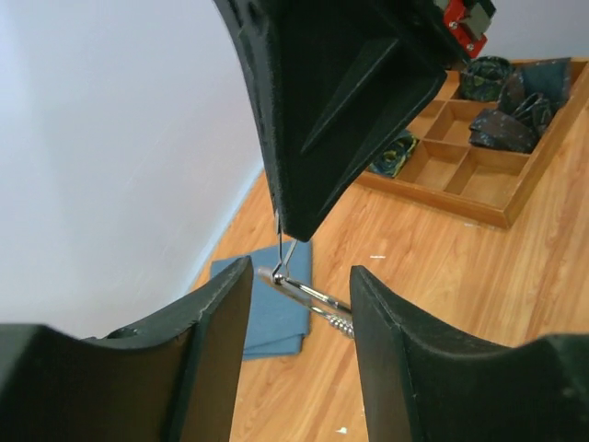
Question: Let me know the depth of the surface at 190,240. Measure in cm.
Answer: Looks like 83cm.

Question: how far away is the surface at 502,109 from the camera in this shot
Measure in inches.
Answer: The surface at 502,109 sits about 19in away.

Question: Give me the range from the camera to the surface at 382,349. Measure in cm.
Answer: The surface at 382,349 sits about 9cm away.

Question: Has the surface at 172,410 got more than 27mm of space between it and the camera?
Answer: Yes.

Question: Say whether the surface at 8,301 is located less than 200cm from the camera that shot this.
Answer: Yes.

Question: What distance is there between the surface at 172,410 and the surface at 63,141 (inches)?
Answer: Around 28in.

